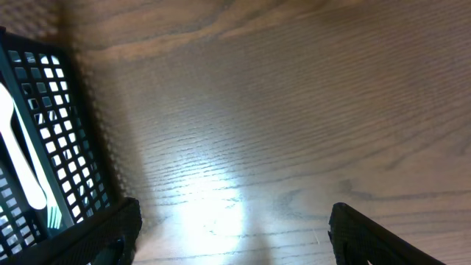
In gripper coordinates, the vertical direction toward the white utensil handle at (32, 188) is down.
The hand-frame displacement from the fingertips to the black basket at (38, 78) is 16.2 cm to the left, 3.0 cm up and 12.3 cm forward.
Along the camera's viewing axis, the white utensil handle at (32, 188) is 26.9 cm out.
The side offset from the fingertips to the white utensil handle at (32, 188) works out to 23.0 cm to the left.
